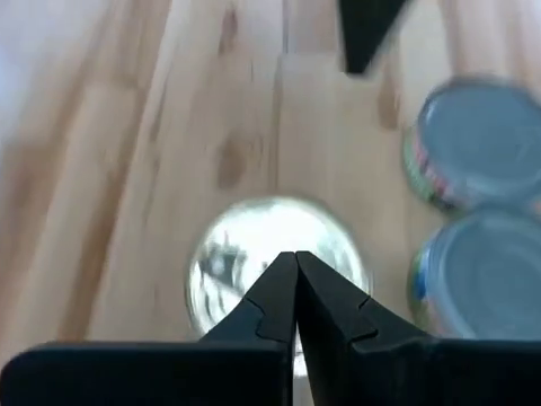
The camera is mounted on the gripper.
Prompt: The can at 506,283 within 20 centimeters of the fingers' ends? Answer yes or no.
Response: Yes.

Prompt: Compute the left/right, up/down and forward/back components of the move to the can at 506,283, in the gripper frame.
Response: 10.3 centimeters right; 3.7 centimeters down; 5.1 centimeters forward.

